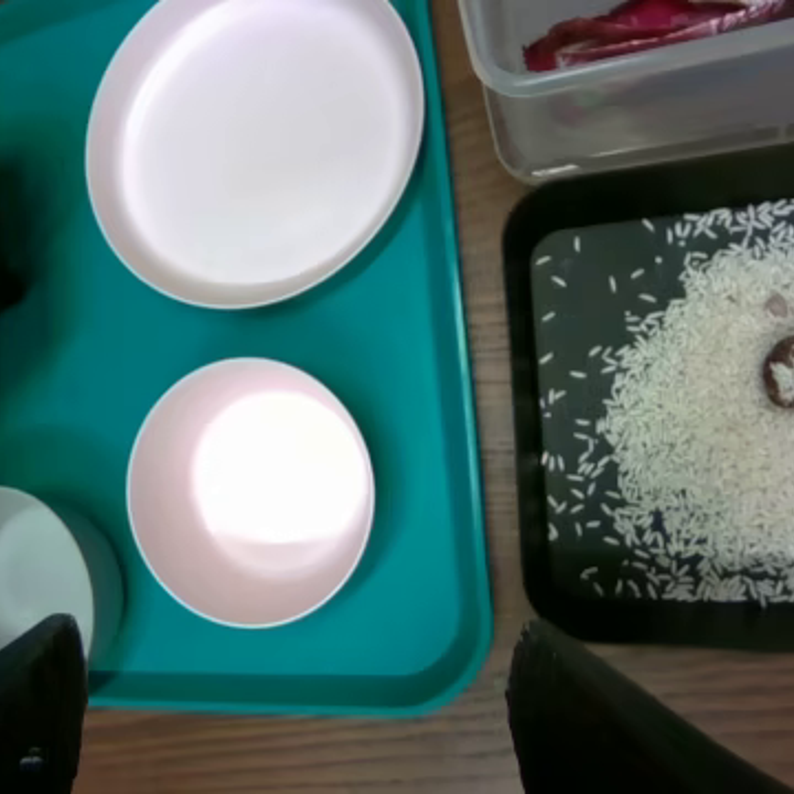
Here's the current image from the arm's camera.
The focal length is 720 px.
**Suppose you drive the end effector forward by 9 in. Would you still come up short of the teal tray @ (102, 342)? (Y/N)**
Y

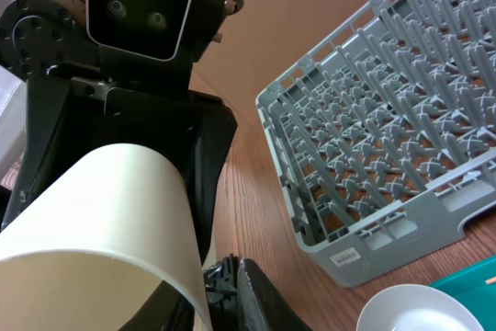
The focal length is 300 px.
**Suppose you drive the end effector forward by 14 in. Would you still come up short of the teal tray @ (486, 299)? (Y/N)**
N

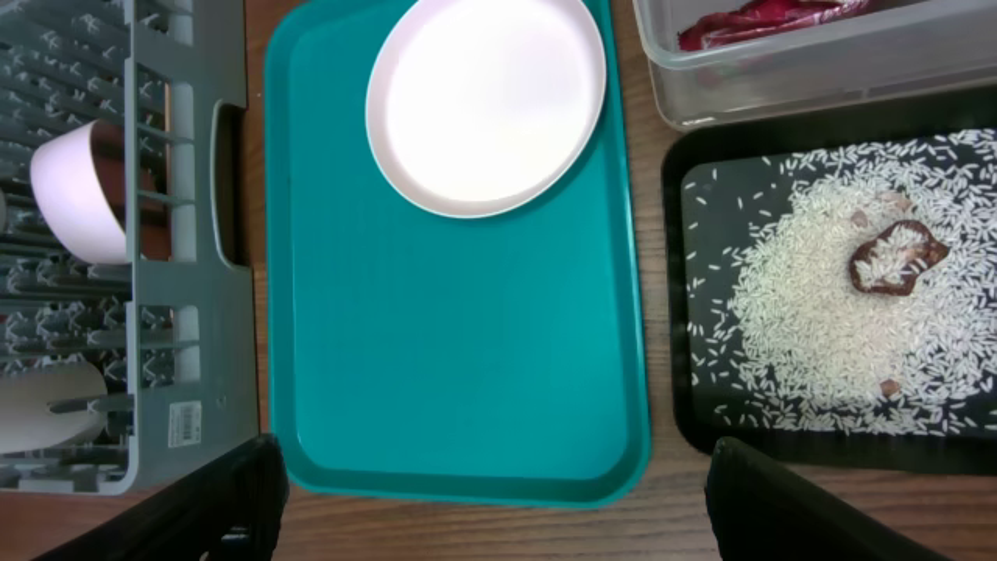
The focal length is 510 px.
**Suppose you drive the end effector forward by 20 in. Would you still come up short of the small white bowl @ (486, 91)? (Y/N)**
N

